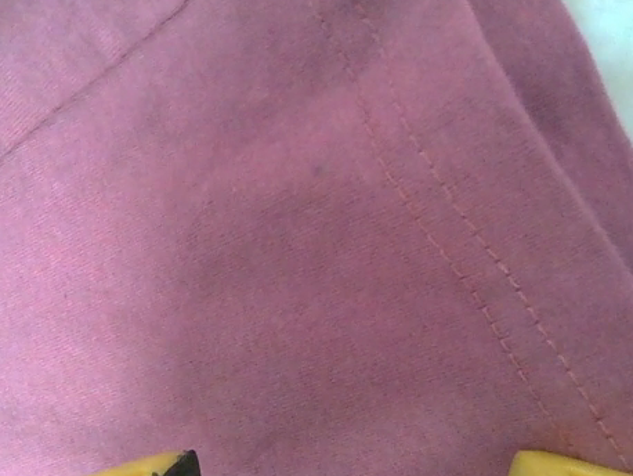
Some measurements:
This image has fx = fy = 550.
Order the spot at (36, 4) and the spot at (415, 122) by distance to the camera: which is closest? Should be the spot at (415, 122).
How far is the spot at (382, 158) from the spot at (36, 4)? That's roughly 0.087 m.
From the camera's viewpoint, is the spot at (154, 267) closer in than the spot at (593, 439)? (yes/no) No.
Any idea how far the spot at (589, 334) is from the spot at (154, 267)? It comes to 0.086 m.
